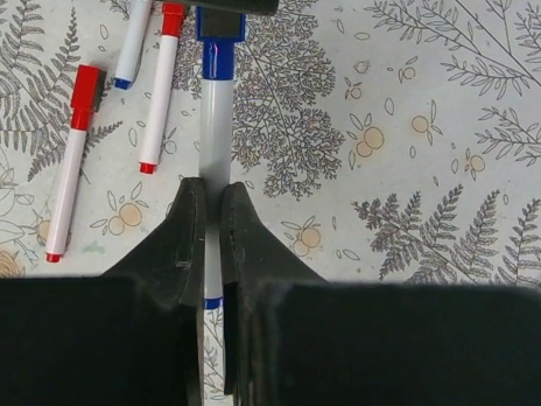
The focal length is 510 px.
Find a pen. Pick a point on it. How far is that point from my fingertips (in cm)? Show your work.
Where the fingertips would meet: at (216, 194), depth: about 14.9 cm
Pen: at (89, 84), depth: about 26.1 cm
Ahead = object depth - fingertip depth = 26.1 - 14.9 = 11.2 cm
Right of the fingertips: about -6.7 cm
Down from the fingertips: about -4.3 cm
Total distance = sqrt(ahead^2 + right^2 + down^2) = sqrt(11.2^2 + (-6.7)^2 + (-4.3)^2) = 13.7 cm
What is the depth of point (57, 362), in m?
0.031
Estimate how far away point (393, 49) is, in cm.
25.8
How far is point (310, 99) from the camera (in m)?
0.261
